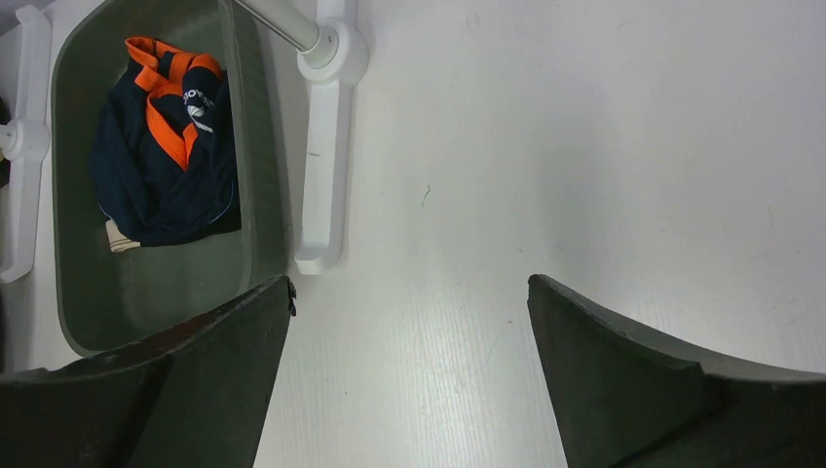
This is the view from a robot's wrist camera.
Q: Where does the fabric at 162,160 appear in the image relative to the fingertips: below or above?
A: Above.
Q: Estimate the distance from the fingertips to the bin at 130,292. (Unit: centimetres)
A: 42.8
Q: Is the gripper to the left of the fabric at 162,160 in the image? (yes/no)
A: No.
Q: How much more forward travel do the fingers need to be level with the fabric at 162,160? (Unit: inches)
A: 8.4
